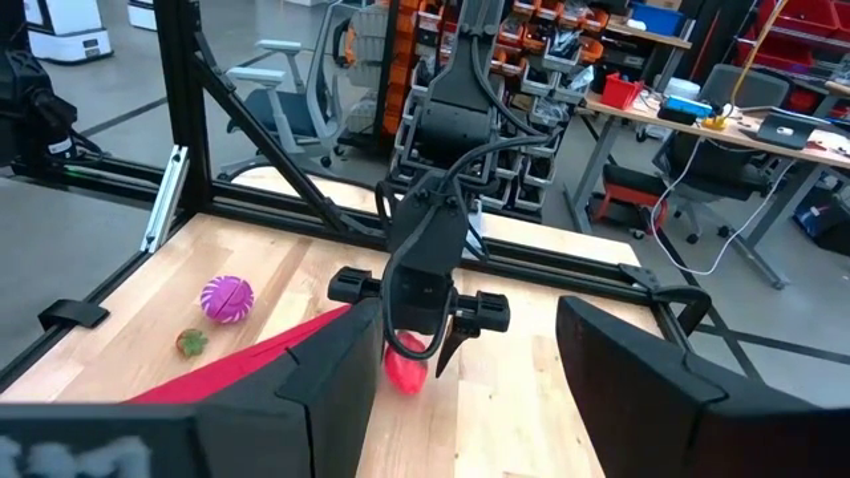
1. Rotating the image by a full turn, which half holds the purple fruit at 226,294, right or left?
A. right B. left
B.
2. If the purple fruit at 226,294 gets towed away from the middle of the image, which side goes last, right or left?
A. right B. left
A.
